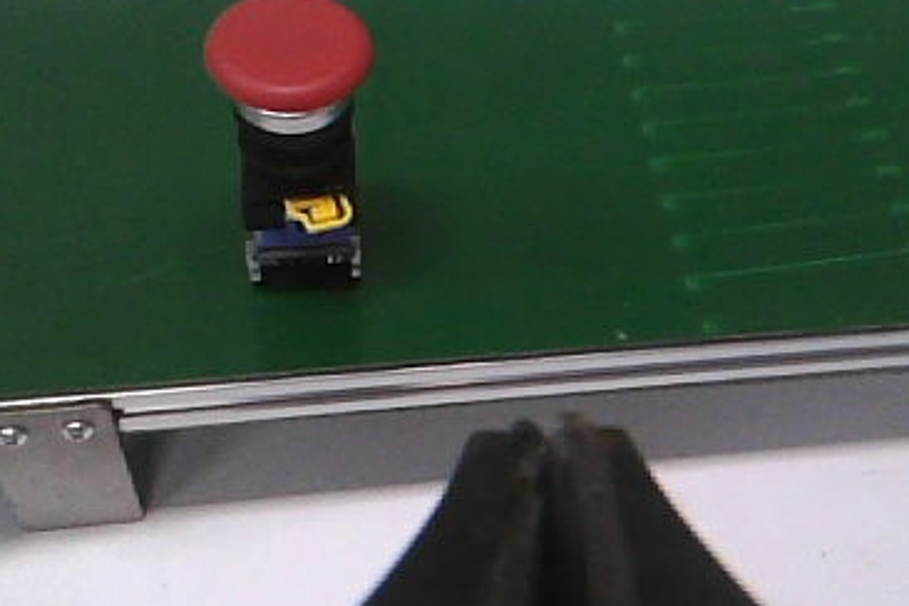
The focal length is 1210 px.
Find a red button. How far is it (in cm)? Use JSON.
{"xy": [286, 50], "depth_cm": 28.6}
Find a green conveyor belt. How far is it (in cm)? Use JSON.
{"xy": [624, 162], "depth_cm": 37.3}
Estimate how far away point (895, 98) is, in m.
0.40
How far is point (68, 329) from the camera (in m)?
0.32
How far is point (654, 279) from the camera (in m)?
0.35
